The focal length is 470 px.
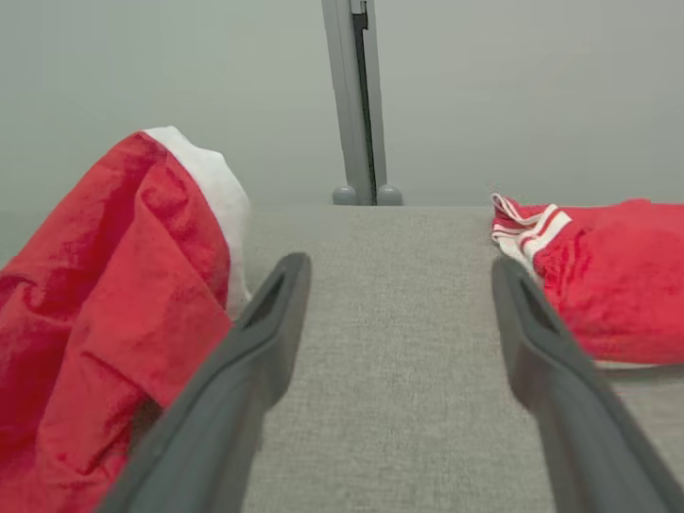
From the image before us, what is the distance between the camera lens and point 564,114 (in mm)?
579

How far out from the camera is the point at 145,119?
0.736m

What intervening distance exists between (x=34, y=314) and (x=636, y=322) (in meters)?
0.279

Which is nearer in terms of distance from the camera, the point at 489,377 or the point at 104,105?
the point at 489,377

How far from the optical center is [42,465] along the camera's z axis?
0.660ft

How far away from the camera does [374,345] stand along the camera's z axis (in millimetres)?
263

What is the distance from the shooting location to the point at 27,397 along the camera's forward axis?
22.7 cm

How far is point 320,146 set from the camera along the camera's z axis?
69.6 cm

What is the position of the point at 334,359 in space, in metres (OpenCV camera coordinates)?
(-0.003, 0.056, 0.259)

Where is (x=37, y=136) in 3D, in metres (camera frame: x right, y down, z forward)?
(-0.495, -0.198, 0.810)

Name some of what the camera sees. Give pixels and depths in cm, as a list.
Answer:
- garment (41,362): 22.8 cm

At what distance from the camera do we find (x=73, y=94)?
74.6cm

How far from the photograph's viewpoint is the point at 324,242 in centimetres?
37.1

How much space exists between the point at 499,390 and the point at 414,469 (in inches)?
2.35

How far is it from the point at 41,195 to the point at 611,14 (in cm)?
95.0

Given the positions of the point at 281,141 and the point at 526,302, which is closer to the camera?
the point at 526,302

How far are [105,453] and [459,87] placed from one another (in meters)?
0.560
